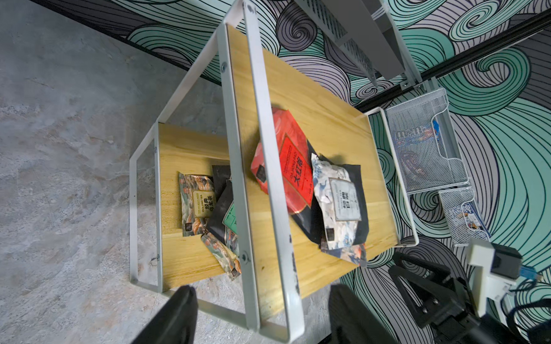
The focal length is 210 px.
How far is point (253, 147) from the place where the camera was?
153 millimetres

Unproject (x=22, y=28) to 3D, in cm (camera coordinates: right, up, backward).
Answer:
(-40.4, 21.6, -31.9)

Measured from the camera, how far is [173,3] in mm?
412

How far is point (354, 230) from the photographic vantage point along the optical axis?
21.2 centimetres

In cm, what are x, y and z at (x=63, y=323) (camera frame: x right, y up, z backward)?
(-29.5, -19.8, -27.7)

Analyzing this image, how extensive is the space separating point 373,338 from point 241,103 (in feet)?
0.46

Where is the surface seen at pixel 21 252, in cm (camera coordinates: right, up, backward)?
(-34.1, -10.1, -26.4)

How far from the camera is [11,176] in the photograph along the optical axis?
0.898ft

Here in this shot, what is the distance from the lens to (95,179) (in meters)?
0.34

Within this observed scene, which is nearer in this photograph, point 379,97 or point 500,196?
point 500,196

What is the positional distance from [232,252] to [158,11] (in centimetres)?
46.3

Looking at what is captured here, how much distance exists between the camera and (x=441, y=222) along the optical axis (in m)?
0.70

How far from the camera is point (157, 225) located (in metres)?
0.25

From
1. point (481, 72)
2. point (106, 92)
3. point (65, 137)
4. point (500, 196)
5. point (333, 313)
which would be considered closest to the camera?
point (333, 313)

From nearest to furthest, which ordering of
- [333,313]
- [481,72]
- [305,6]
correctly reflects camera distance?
[333,313] < [305,6] < [481,72]

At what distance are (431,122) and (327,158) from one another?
62.2cm

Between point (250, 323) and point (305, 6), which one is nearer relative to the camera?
point (250, 323)

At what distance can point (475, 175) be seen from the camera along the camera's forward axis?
64.5 cm

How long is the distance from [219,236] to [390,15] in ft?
1.91

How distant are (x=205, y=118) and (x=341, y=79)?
0.47m

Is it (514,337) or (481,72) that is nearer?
(514,337)

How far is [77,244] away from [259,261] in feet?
1.13

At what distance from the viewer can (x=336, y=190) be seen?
20.0cm
